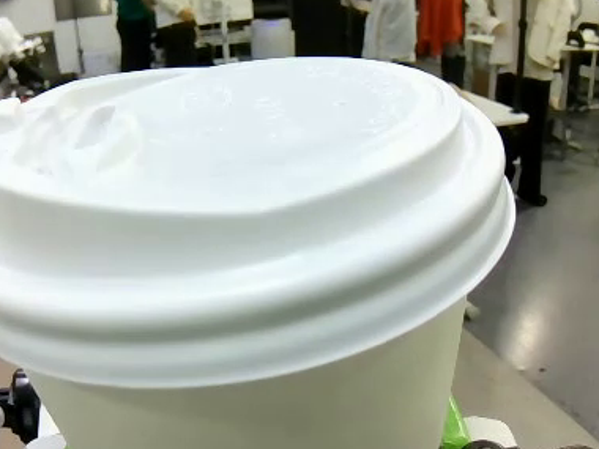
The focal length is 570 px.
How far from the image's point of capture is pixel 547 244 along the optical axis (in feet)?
9.923

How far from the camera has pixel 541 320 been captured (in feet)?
7.868

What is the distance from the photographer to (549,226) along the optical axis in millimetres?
3243

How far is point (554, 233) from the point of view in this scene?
3.140 metres

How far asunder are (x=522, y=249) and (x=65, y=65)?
484.3 centimetres

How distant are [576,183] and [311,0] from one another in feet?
12.784

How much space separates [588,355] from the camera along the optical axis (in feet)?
7.118

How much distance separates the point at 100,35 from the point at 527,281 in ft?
16.056

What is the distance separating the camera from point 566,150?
4.449 m

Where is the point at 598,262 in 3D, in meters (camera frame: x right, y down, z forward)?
(1.624, 0.198, 2.822)

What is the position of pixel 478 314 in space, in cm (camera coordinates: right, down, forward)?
(80.7, 39.7, 247.4)

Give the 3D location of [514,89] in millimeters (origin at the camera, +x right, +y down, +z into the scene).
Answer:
(1207, -746, 2989)

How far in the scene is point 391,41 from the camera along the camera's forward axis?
11.481ft

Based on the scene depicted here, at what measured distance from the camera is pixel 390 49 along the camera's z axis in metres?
3.523

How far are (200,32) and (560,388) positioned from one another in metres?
4.249

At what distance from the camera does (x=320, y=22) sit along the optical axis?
6.520 meters
